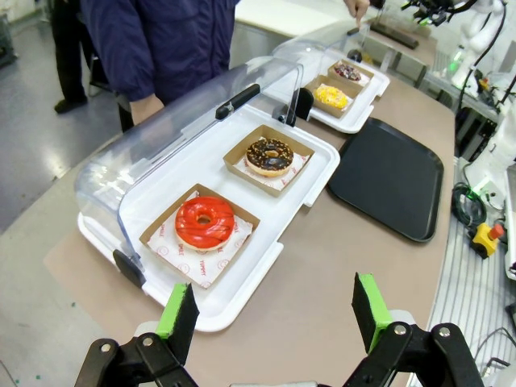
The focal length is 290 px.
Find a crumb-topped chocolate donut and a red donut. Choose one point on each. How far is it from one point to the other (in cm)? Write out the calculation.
Crumb-topped chocolate donut: at (269, 156), depth ≈ 56.3 cm
Red donut: at (205, 218), depth ≈ 45.4 cm
Gap across the image ≈ 15.6 cm
Depth gap = 56.3 - 45.4 = 10.9 cm
Straight-line distance = √(gap across the image² + depth gap²) = √(15.6² + 10.9²) = 19.0 cm
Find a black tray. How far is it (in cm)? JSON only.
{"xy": [388, 175], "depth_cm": 62.8}
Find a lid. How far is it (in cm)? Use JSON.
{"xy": [133, 156], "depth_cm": 33.1}
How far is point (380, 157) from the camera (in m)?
0.665
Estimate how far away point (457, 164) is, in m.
0.817
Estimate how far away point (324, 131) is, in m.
0.691
